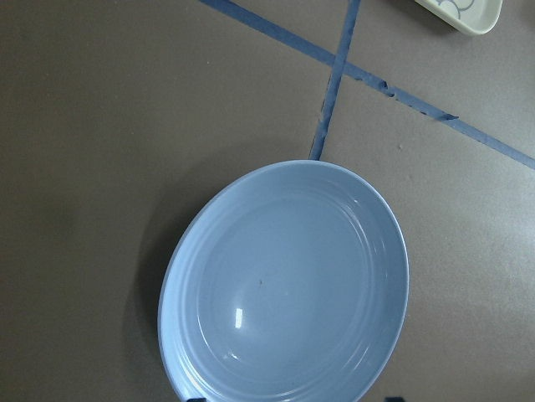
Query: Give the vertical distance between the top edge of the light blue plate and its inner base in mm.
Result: 22mm
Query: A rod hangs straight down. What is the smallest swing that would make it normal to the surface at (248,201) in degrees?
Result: 34°
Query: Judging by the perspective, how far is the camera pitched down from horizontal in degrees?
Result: 64°
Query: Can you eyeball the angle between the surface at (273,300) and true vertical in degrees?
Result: 89°
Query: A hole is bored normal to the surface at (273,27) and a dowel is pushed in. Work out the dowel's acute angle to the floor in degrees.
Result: 90°
